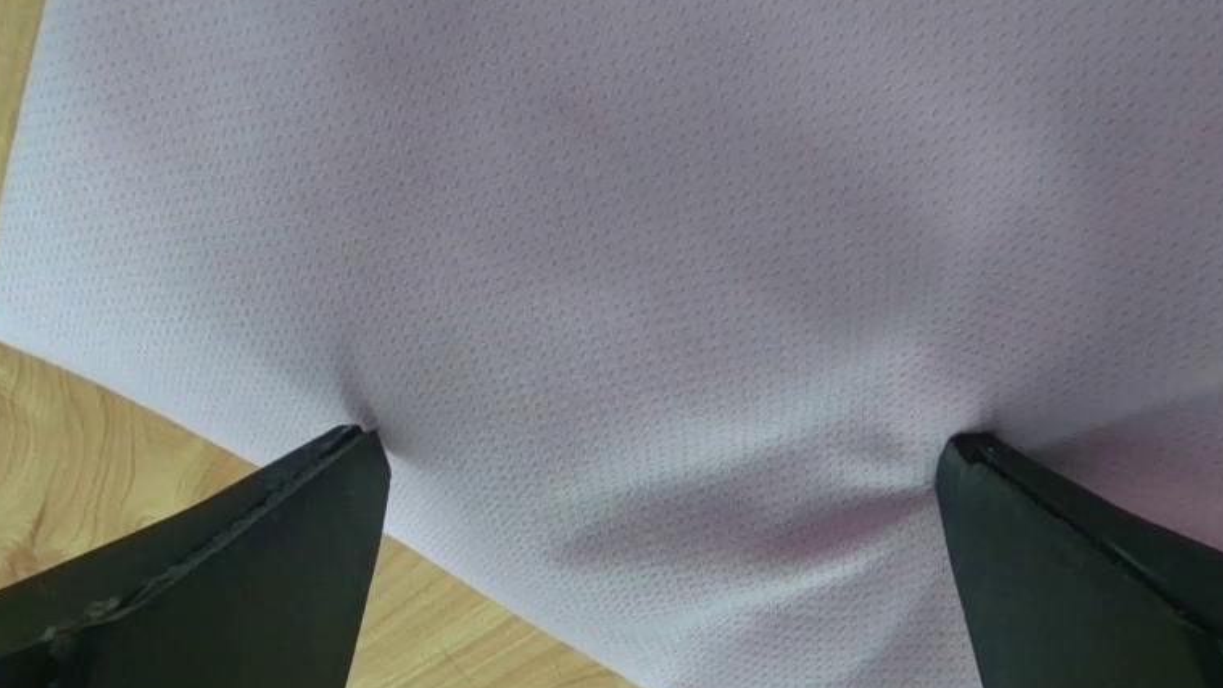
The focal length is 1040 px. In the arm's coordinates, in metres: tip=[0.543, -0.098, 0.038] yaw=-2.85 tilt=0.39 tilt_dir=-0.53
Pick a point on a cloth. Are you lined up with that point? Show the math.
Cloth: pixel (680, 126)
Spot straight below the gripper: (668, 424)
Error right in the image ≈ 0.000 m
Error up in the image ≈ 0.044 m
Image right, in the arm's axes = (cos(yaw), sin(yaw)) = (cos(-2.85), sin(-2.85)) = (-0.958, -0.287)
Image up, in the arm's axes = (-sin(yaw), cos(yaw)) = (0.287, -0.958)
Move = error right × image right + error up × image up = 0.000 × (-0.958, -0.287) + 0.044 × (0.287, -0.958) = (0.013, -0.042) m
Goal = tip + move = (0.543, -0.098) + (0.013, -0.042) = (0.556, -0.140) m
Distance to move = √(0.013² + (-0.042)²) = 0.044 m
Lined up (within 0.02 m)? 0.044 ≥ 0.02, so no
